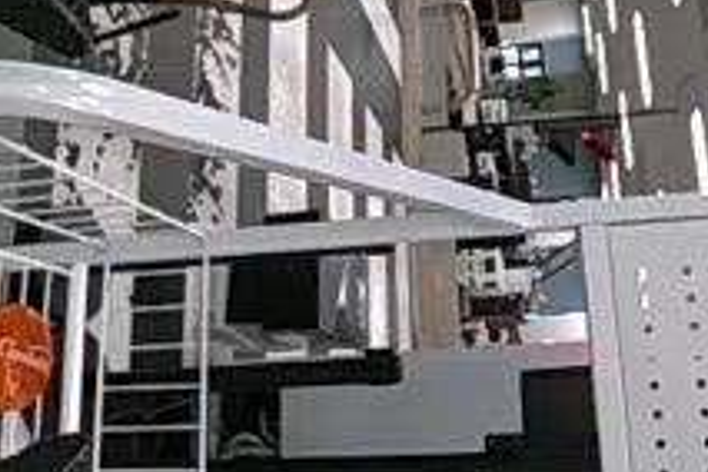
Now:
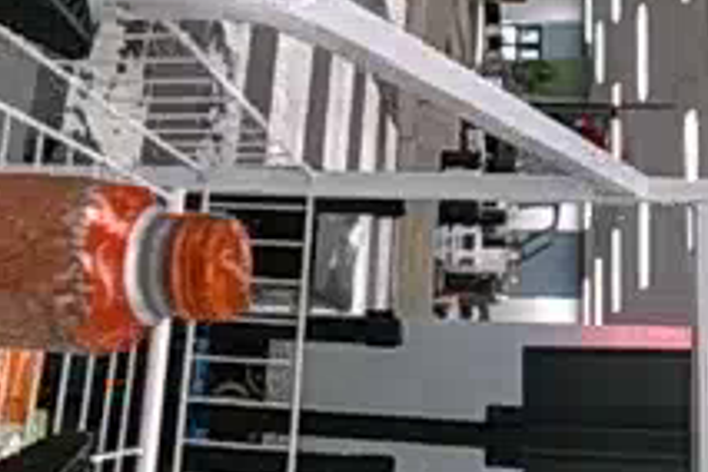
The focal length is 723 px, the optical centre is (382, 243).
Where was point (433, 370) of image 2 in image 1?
[435, 404]
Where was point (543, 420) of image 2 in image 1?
[545, 445]
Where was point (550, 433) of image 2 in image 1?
[552, 458]
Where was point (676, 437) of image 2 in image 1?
hidden
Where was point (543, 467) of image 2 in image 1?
out of view
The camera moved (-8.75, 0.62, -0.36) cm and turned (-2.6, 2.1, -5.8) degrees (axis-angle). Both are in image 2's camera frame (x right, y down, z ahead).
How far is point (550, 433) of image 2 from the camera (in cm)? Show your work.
In image 1: (552, 458)
Lens distortion: small
Corrected for the turn = (552, 458) rotated by (2.6, -2.1, 5.8) degrees = (502, 436)
Disparity in x = 502 - 550 = -48 px
Pixels from centre = 502 - 382 = 120 px
Depth = (focal length · move right - pixels from centre · move ahead) / disparity = (723 · (-8.75) - 120 · (-0.36)) / (-48) = (-6326.25 - (-43.2)) / (-48) = -6283.05 / (-48) = 130.9 cm
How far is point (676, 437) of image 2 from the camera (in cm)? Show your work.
In image 1: hidden, so can't triangulate
Estimated depth ≈ 127.2 cm
